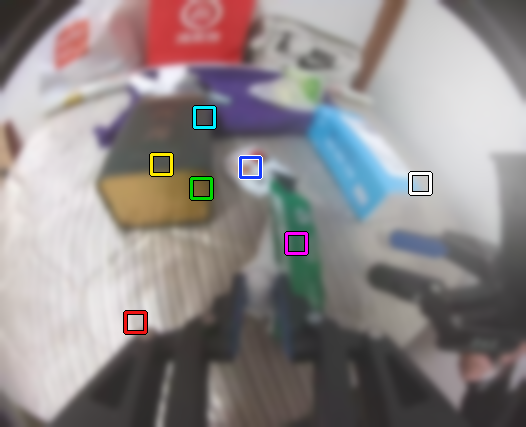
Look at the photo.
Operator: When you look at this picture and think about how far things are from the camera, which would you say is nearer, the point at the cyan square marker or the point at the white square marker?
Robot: The point at the cyan square marker.
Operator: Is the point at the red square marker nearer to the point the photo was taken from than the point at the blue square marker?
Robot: Yes.
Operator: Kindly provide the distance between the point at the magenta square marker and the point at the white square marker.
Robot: 38.0 centimeters.
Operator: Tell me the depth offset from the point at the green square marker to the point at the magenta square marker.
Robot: 3.0 centimeters.
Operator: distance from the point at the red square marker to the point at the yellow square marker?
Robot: 10.7 centimeters.
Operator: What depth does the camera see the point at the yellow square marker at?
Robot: 10.4 centimeters.
